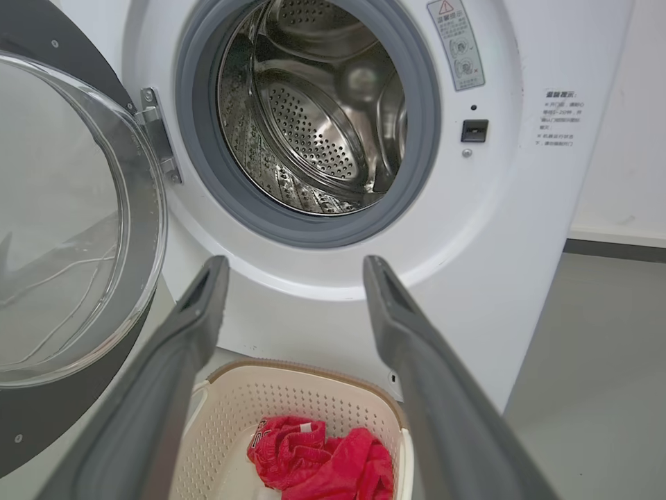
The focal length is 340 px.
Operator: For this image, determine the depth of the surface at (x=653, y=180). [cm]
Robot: 84.2
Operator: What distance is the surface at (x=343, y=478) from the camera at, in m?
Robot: 0.462
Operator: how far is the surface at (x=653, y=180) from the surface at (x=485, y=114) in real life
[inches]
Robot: 29.8
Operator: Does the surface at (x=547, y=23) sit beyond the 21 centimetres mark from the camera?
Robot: yep
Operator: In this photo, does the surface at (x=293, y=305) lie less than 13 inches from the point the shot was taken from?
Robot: nope
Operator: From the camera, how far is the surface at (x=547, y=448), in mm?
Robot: 575
